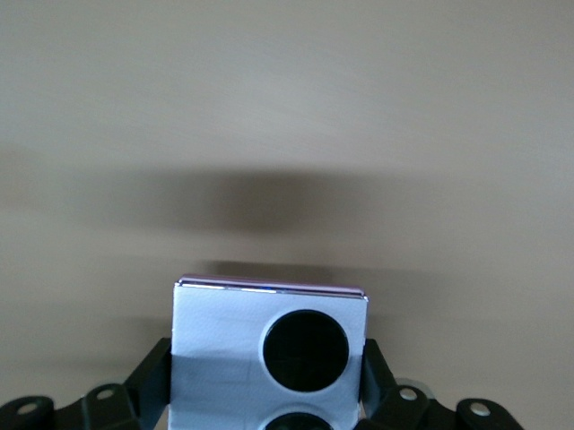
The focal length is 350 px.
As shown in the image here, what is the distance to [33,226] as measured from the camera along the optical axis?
0.17 m

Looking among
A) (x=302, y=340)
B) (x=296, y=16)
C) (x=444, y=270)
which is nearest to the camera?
(x=302, y=340)

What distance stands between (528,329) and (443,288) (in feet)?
0.18

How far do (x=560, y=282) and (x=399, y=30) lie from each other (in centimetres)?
15.7

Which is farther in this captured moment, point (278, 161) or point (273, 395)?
point (278, 161)

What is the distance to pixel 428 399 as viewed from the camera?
10.6 centimetres

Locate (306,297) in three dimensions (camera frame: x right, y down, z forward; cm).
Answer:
(0.6, 2.9, 12.9)

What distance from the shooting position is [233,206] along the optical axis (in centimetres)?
17.1

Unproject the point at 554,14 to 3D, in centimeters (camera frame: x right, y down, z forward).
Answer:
(12.3, -9.5, 16.1)

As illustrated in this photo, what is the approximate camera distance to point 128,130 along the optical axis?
0.534 ft

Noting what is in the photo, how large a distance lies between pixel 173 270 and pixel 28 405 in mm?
82

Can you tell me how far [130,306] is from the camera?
17.8 centimetres

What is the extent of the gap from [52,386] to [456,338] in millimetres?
220

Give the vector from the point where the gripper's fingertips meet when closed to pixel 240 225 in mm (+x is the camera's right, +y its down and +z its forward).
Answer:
(-14, -59, 9)

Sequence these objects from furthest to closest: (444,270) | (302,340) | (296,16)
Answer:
(444,270) → (296,16) → (302,340)

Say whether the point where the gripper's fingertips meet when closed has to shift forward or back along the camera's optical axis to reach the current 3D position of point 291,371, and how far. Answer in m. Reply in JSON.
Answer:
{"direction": "back", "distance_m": 0.036}

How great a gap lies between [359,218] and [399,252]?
0.03m

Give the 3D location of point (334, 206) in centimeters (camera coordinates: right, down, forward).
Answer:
(2.2, -0.6, 17.3)

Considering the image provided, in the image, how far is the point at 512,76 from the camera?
0.543 ft

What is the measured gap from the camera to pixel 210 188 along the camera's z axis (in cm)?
16.9

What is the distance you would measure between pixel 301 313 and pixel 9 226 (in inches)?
5.94

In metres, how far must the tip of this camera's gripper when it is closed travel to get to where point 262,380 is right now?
0.04

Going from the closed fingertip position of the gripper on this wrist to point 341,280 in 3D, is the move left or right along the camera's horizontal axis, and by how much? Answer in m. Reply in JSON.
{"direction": "right", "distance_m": 0.037}

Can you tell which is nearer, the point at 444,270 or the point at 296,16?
the point at 296,16

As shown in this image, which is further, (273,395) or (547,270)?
(547,270)

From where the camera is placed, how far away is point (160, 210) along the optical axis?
17.0 centimetres

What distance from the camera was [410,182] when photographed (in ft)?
0.57
